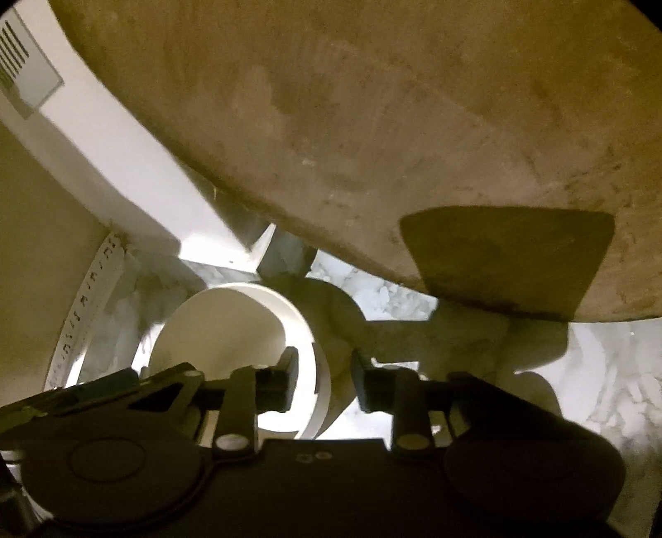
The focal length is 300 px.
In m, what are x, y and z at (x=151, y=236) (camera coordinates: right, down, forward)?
(-0.140, -0.036, 0.218)

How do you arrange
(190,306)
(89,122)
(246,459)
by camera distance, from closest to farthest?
(246,459)
(89,122)
(190,306)

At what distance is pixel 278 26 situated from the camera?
54 millimetres

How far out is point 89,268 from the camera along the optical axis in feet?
0.688

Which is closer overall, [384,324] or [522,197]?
[522,197]

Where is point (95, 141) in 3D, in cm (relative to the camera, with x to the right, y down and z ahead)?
(-12.2, -7.4, 11.6)

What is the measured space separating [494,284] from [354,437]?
0.125 metres

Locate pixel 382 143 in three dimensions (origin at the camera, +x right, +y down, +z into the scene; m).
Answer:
(0.017, -0.041, 0.086)

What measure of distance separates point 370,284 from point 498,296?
9.4 cm

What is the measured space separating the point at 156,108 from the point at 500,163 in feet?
0.381

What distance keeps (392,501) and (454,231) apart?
0.104m

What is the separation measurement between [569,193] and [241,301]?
0.567 ft

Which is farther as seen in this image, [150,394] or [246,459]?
[150,394]

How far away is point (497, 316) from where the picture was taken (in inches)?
7.43

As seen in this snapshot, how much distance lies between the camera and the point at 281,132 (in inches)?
3.54

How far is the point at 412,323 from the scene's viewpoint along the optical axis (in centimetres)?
20.4

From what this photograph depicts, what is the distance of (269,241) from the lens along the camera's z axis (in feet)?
0.636

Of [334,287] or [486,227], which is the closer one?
[486,227]

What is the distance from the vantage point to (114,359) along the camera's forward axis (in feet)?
0.745

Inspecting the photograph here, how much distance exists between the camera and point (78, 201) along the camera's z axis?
186 millimetres

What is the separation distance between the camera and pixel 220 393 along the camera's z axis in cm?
8.4

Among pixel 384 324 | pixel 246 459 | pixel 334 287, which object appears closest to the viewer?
pixel 246 459

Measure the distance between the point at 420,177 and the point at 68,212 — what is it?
254mm
